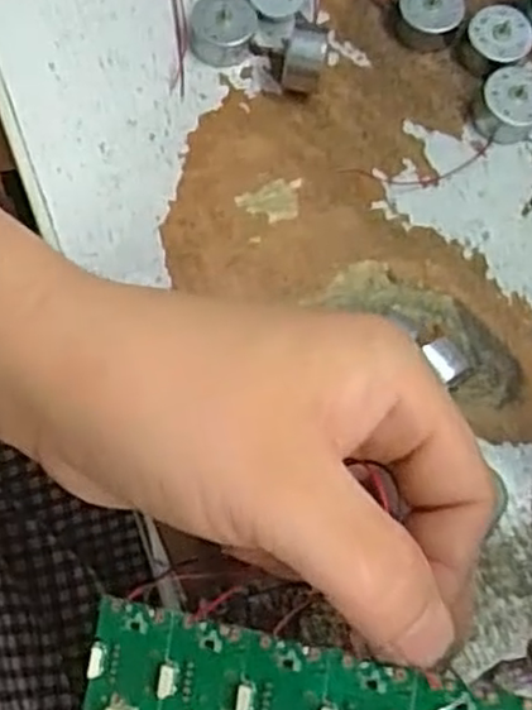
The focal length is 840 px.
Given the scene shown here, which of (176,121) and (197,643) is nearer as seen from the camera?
(197,643)

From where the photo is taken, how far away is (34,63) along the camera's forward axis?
0.966 ft

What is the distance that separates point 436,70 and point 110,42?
12.2 centimetres

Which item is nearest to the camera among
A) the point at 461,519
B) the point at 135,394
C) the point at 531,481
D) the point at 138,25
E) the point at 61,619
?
the point at 135,394

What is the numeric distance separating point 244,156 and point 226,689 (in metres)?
0.174

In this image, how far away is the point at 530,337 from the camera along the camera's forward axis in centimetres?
28.6

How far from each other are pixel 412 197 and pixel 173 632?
0.167 m

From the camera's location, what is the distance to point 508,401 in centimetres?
28.0

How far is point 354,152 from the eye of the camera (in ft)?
0.982

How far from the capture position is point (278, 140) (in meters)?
0.297

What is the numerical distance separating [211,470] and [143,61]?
0.186 m

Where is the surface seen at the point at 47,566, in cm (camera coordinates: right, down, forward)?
(-11.5, 11.1, 44.1)

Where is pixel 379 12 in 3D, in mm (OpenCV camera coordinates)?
(43, -131, 316)

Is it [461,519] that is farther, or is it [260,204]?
[260,204]

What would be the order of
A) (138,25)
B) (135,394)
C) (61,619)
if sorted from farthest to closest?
(61,619) > (138,25) > (135,394)

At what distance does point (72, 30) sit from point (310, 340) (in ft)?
0.599

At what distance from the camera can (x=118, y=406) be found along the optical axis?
6.73 inches

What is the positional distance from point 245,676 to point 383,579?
0.175 ft

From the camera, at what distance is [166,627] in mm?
211

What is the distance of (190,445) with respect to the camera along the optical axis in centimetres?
17.0

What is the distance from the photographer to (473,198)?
29.7 cm

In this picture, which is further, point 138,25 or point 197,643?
point 138,25

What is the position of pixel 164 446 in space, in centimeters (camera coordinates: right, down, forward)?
(-2.1, 1.8, 17.0)
